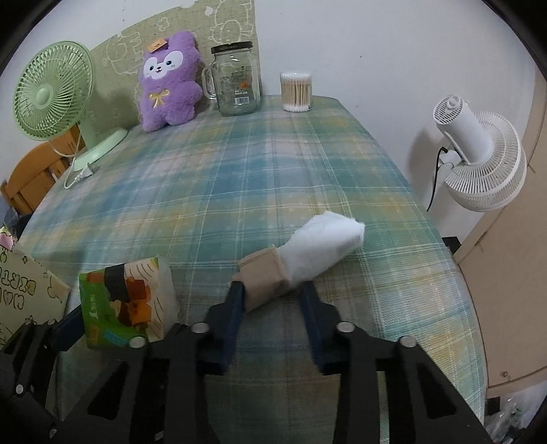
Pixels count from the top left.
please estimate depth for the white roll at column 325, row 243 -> 0.121 m, roughly.
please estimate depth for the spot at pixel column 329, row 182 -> 0.191 m, roughly.
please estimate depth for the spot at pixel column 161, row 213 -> 0.182 m, roughly.
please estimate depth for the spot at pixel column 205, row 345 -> 0.070 m, roughly.
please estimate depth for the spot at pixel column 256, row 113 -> 0.332 m, roughly.
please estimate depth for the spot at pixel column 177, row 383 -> 0.047 m, roughly.
